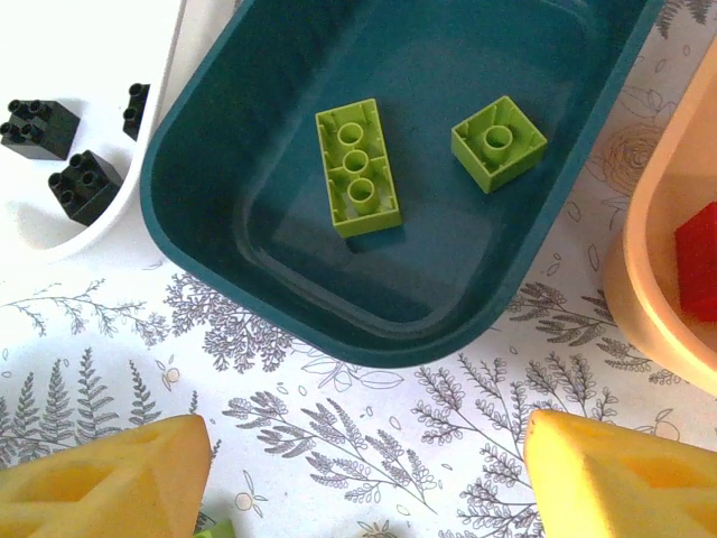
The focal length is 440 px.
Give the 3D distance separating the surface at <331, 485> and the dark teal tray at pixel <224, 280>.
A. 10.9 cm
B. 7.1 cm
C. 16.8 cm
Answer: A
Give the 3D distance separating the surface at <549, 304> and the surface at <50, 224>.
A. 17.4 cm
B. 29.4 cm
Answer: B
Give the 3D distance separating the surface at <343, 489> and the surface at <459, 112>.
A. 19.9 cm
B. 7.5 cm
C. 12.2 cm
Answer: A
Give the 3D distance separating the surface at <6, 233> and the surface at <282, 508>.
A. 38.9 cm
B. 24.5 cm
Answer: B
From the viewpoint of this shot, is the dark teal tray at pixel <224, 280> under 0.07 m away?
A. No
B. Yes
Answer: A
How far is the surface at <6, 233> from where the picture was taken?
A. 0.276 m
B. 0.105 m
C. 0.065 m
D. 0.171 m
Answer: A
